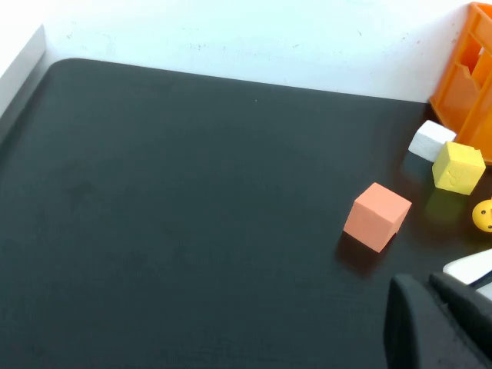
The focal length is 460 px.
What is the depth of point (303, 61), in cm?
58.8
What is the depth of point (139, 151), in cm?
45.6
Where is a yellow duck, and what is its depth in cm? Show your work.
Position in the image: (482, 211)
Endpoints: (482, 201), (482, 230)
Size in the image = 230 − 201 = 29 px
Actual size ≈ 2.6 cm
Depth = focal length × actual size ÷ size in the image = 460 × 2.6 ÷ 29 = 41.2 cm
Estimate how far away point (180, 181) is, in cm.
42.9
